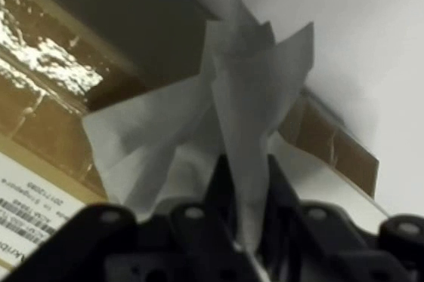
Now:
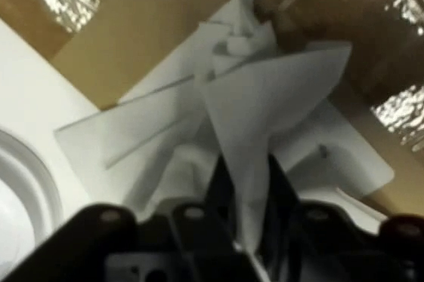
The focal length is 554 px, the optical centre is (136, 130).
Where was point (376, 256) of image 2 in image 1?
on the gripper
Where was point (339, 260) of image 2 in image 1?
on the gripper
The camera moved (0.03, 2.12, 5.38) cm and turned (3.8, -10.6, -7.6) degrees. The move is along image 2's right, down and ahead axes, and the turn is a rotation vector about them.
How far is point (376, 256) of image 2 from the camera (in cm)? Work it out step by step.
In image 1: it moves with the camera, so can't triangulate
Estimated depth ≈ 10.1 cm
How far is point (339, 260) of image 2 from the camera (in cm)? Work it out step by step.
In image 1: it moves with the camera, so can't triangulate
Estimated depth ≈ 10.1 cm
